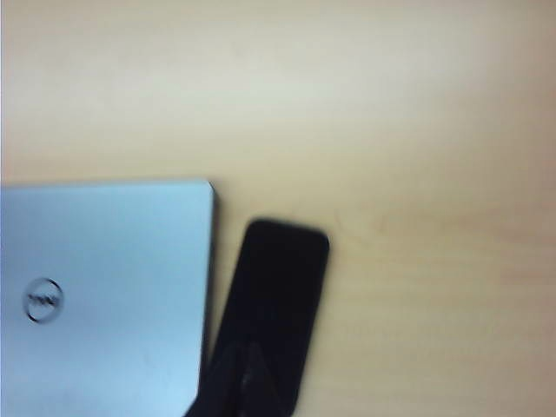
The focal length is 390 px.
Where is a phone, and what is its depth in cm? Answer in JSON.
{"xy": [282, 295], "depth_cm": 34.9}
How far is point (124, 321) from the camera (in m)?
0.360
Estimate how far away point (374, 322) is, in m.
0.342
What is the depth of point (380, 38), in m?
0.402
